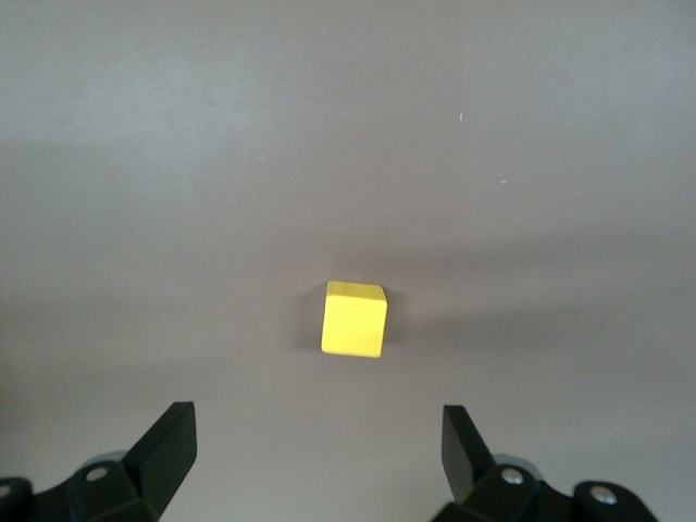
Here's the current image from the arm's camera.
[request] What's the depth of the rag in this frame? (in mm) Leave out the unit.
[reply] not in frame
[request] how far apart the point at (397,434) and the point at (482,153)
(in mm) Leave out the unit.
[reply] 281
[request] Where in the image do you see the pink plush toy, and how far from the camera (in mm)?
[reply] not in frame
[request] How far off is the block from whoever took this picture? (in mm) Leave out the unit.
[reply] 341
